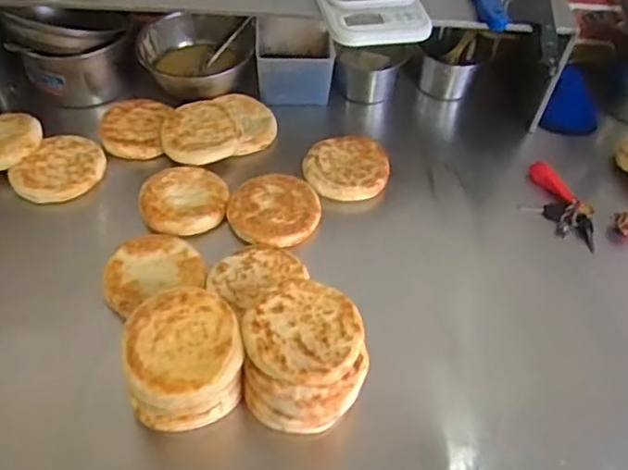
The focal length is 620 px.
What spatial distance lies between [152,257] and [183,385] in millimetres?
248

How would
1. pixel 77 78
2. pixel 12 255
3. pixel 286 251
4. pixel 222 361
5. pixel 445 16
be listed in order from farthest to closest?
pixel 12 255 → pixel 77 78 → pixel 445 16 → pixel 286 251 → pixel 222 361

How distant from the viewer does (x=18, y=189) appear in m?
0.906

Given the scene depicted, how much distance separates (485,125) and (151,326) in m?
0.727

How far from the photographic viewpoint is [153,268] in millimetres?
817

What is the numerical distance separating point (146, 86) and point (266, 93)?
216mm

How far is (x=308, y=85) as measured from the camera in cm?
107.8

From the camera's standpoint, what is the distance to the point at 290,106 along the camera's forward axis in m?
1.087

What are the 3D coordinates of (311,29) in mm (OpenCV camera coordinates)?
(-4, -364, 1095)

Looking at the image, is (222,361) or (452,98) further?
(452,98)

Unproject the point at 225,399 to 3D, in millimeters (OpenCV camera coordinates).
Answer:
(-98, 182, 687)

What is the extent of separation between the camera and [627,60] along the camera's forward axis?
101.3cm

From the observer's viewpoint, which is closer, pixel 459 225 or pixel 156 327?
pixel 156 327

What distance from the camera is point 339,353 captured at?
2.145 ft

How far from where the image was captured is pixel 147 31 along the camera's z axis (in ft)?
3.447

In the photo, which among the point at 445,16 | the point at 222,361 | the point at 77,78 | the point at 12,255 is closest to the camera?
the point at 222,361

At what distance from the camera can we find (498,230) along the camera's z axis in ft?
3.248

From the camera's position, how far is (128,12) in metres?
1.023

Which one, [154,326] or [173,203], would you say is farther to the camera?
[173,203]

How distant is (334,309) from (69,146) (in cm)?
52.7

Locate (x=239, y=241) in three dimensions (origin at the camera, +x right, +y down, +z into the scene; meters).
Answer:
(-0.107, 0.010, 0.886)

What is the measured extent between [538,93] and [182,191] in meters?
0.589

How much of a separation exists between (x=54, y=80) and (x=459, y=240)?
714 mm
